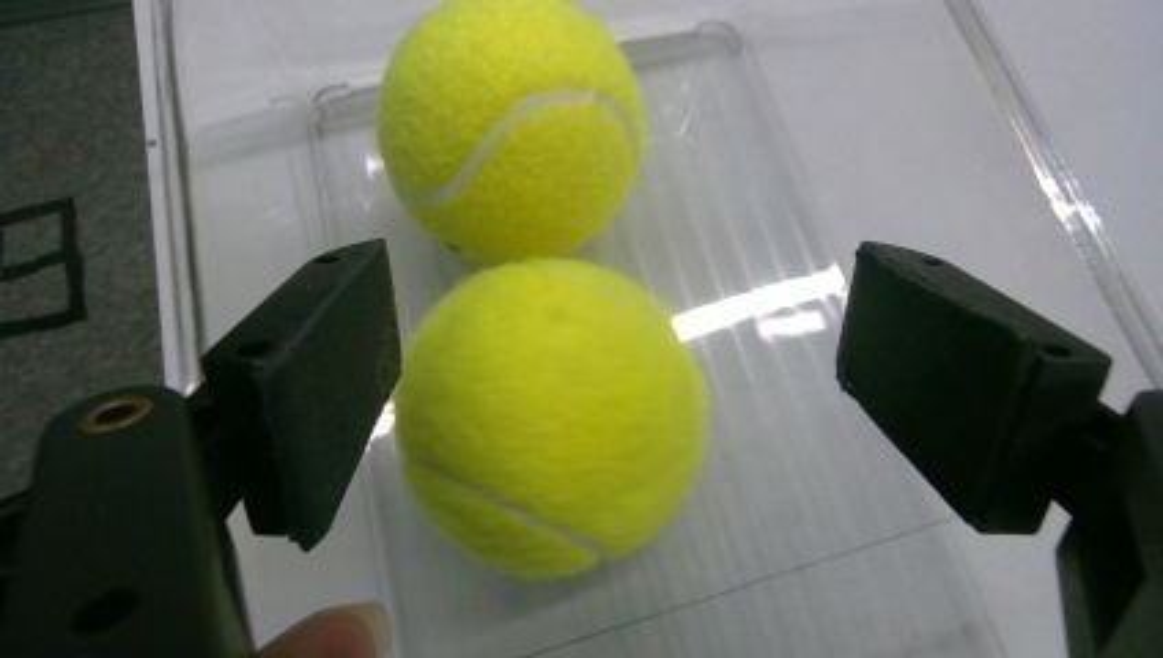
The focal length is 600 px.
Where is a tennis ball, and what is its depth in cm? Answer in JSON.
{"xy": [511, 105], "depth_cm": 12.1}
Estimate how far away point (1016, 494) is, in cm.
7.7
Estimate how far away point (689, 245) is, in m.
0.185
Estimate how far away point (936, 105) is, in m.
0.209
